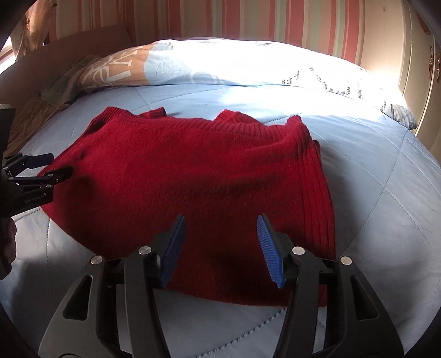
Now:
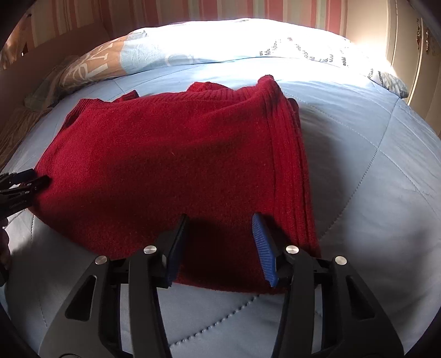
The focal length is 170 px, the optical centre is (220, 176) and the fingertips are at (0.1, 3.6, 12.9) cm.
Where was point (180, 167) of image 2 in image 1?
[221, 199]
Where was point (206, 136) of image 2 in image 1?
[245, 172]
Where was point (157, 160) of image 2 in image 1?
[201, 192]
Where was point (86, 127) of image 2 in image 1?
[117, 139]
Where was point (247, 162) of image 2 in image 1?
[281, 201]
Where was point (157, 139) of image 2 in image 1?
[197, 168]
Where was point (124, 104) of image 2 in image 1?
[158, 123]
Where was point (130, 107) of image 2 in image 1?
[164, 128]
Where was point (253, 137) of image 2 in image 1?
[286, 178]
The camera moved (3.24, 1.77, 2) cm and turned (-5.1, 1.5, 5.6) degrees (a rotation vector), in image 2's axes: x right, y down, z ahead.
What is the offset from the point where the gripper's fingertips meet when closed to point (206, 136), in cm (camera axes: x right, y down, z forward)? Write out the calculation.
In image 1: (245, 172)
Lens distortion: small
Without the rotation = (245, 172) rotated by (5.1, -1.5, -5.6) degrees = (239, 155)
Parallax in x = 239 - 206 = 33 px
Pixels from centre = 239 - 220 = 19 px
Depth = (focal length · move right - pixels from centre · move ahead) / parallax = (170 · 3.24 - 19 · 2) / 33 = (550.8 - 38) / 33 = 512.8 / 33 = 15.5 cm
Right of the camera = (x - centre x) · depth / focal length = (206 - 220) · 15.5 / 170 = -1.3 cm
Down from the camera = (y - centre y) · depth / focal length = (136 - 176) · 15.5 / 170 = -3.6 cm
From the fingertips = (right, down, depth) - fingertips = (-1.3, -3.6, 15.5) - (0.1, 3.6, 12.9) = (-1.4, -7.2, 2.6) cm
Between the fingers? no
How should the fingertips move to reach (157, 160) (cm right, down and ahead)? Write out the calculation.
In image 1: (201, 192)
Lens distortion: small
Without the rotation = (201, 192) rotated by (5.1, -1.5, -5.6) degrees = (198, 179)
Parallax in x = 198 - 157 = 41 px
Pixels from centre = 198 - 220 = -22 px
Depth = (focal length · move right - pixels from centre · move ahead) / parallax = (170 · 3.24 - (-22) · 2) / 41 = (550.8 - (-44)) / 41 = 594.8 / 41 = 14.5 cm
Right of the camera ≈ -5.7 cm
Down from the camera ≈ -1.4 cm
From the fingertips = (right, down, depth) - fingertips = (-5.7, -1.4, 14.5) - (0.1, 3.6, 12.9) = (-5.8, -5.0, 1.6) cm
Between the fingers? no
